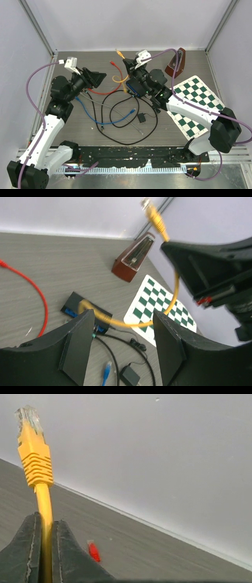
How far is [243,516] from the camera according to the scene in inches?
23.45

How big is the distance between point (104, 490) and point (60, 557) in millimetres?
595

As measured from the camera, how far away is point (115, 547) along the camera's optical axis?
60.7cm

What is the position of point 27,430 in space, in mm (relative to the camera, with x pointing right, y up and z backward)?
(-47, 28, -154)

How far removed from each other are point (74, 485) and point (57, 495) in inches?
1.80

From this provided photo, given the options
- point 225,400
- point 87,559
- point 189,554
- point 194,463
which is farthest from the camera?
point 189,554

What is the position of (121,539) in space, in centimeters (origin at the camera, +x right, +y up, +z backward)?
(-1.1, -9.3, -62.3)

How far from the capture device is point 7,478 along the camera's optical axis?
27.91 inches

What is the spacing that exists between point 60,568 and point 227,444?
0.493 m

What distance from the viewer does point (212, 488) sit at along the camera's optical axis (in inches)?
23.25

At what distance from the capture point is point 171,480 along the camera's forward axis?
613mm

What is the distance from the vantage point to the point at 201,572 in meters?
0.595

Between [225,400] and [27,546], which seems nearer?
[27,546]

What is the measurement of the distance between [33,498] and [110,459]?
17.9 cm

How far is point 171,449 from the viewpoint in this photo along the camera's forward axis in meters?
0.584

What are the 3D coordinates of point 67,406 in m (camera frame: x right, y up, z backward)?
(-0.112, 0.154, -0.623)

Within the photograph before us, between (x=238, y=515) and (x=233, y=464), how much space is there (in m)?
0.092

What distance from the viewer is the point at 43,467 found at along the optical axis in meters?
0.147

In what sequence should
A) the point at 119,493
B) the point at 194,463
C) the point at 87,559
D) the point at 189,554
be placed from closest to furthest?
the point at 87,559 < the point at 194,463 < the point at 189,554 < the point at 119,493

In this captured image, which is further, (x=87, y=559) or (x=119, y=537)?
(x=119, y=537)

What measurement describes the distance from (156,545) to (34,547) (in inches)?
21.15

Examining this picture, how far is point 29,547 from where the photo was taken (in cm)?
10.3

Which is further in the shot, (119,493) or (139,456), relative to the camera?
(119,493)
